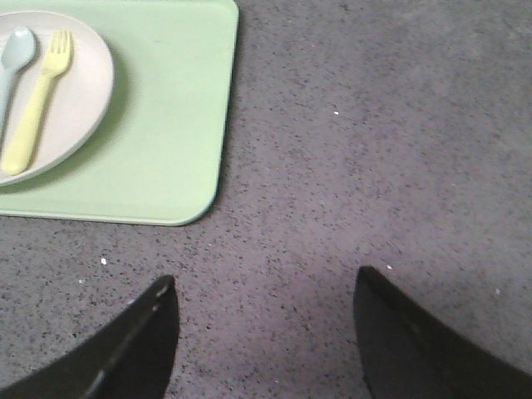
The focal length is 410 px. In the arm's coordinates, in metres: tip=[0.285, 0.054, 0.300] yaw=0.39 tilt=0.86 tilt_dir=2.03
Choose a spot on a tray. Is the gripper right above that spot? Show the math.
Tray: pixel (146, 169)
Going straight down, the gripper lands at: (297, 367)
Error right in the image ≈ -0.120 m
Error up in the image ≈ 0.156 m
Image right, in the arm's axes = (cos(yaw), sin(yaw)) = (cos(0.39), sin(0.39)) = (0.925, 0.380)
Image up, in the arm's axes = (-sin(yaw), cos(yaw)) = (-0.380, 0.925)
Move = error right * image right + error up * image up = -0.120 * (0.925, 0.380) + 0.156 * (-0.380, 0.925) = (-0.170, 0.099) m
New position = tip + move = (0.285, 0.054) + (-0.170, 0.099) = (0.115, 0.153) m
Length of the move = sqrt((-0.170)^2 + 0.099^2) = 0.197 m
Lined up (within 0.02 m)? 0.197 >= 0.02, so no
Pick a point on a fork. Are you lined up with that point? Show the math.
Fork: pixel (58, 56)
Going straight down, the gripper lands at: (297, 367)
Error right in the image ≈ -0.216 m
Error up in the image ≈ 0.282 m
Image right, in the arm's axes = (cos(yaw), sin(yaw)) = (cos(0.39), sin(0.39)) = (0.925, 0.380)
Image up, in the arm's axes = (-sin(yaw), cos(yaw)) = (-0.380, 0.925)
Move = error right * image right + error up * image up = -0.216 * (0.925, 0.380) + 0.282 * (-0.380, 0.925) = (-0.307, 0.179) m
New position = tip + move = (0.285, 0.054) + (-0.307, 0.179) = (-0.022, 0.233) m
Length of the move = sqrt((-0.307)^2 + 0.179^2) = 0.355 m
Lined up (within 0.02 m)? 0.355 >= 0.02, so no
